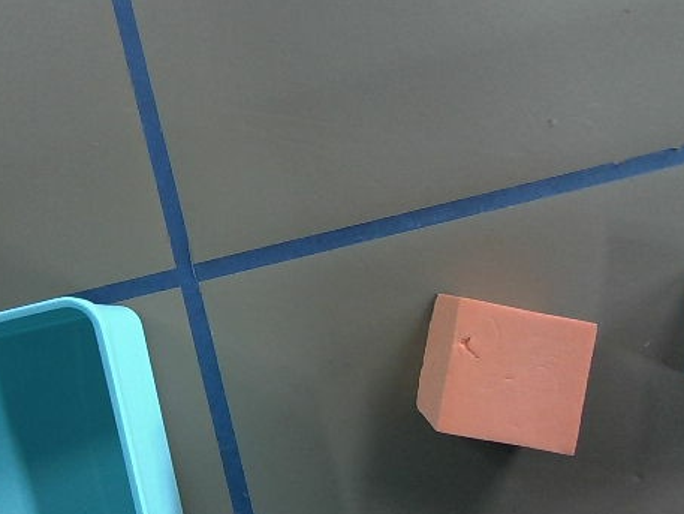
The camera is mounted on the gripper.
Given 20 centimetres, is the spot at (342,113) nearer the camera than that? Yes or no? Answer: No.
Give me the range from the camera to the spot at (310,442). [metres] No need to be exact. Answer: 0.37 metres.
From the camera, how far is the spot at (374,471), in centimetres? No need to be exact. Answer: 37 centimetres.
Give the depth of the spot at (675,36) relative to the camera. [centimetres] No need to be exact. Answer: 38 centimetres.
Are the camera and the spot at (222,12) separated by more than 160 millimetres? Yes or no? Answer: Yes.
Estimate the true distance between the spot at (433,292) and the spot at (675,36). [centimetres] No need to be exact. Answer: 19 centimetres.
